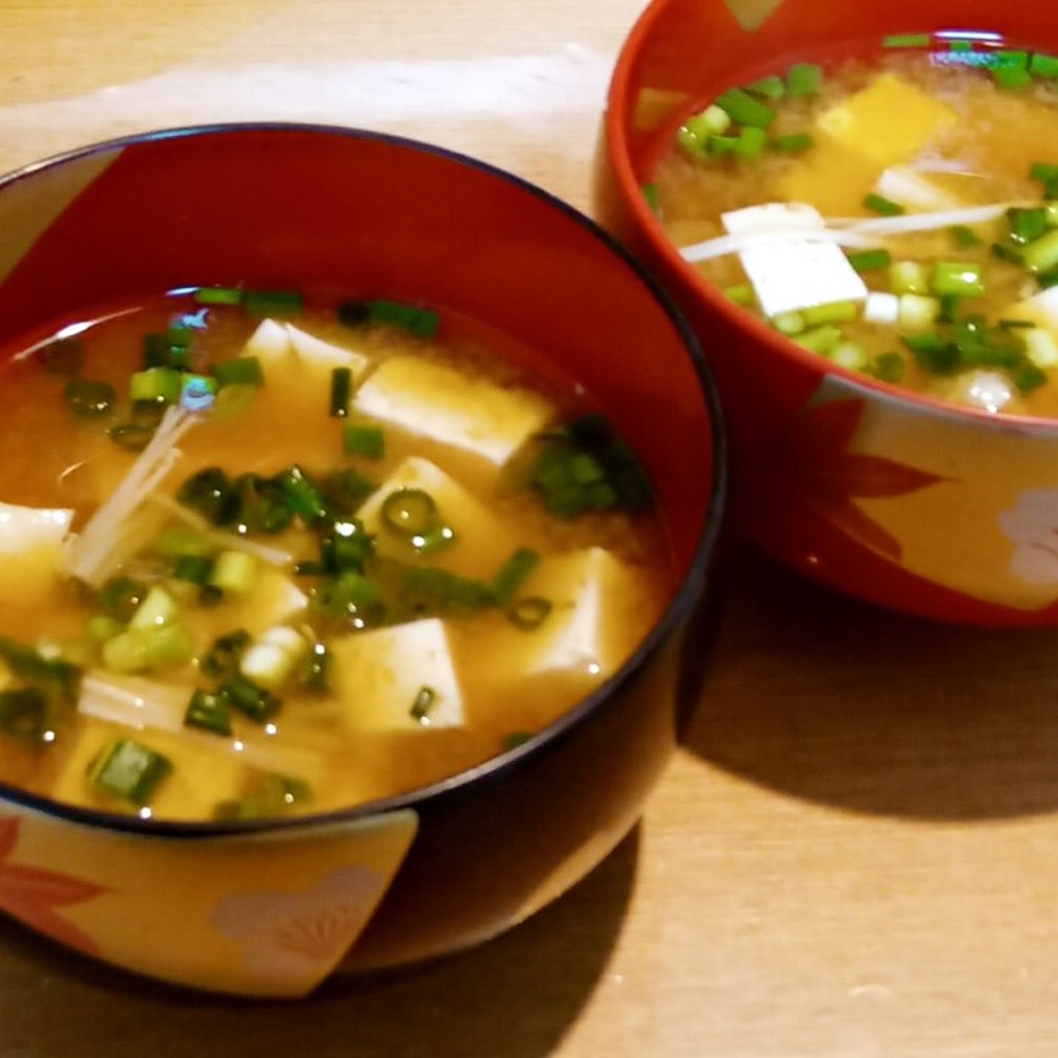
[request] Estimate depth: the white tofu piece near (452, 407). In m, please.
[reply] roughly 0.296 m
[request] What distance is pixel (631, 553) from the camera at? In m, please.
[reply] roughly 0.278 m
[request] How far is the chopped green onion near (129, 770) from me, looking through this camera? In m, please.
[reply] roughly 0.244 m
[request] How much extra depth does pixel (915, 152) have over pixel (572, 609)? In m, please.
[reply] roughly 0.084 m
[request] how far is the white tofu piece near (452, 407) from the chopped green onion near (129, 770) in real life
In m, please.
[reply] roughly 0.079 m
[request] Can you estimate how far pixel (572, 609) is from pixel (915, 152)? In m, please.
[reply] roughly 0.128 m
